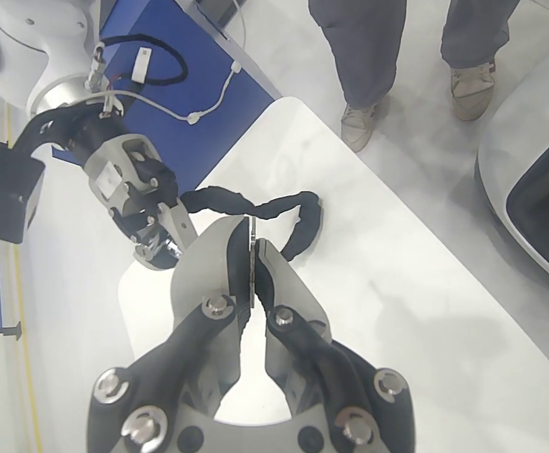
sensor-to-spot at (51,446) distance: 6.4 feet.
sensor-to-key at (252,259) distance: 0.4 feet.
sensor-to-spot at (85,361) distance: 6.1 feet.
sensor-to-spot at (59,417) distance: 6.4 feet.
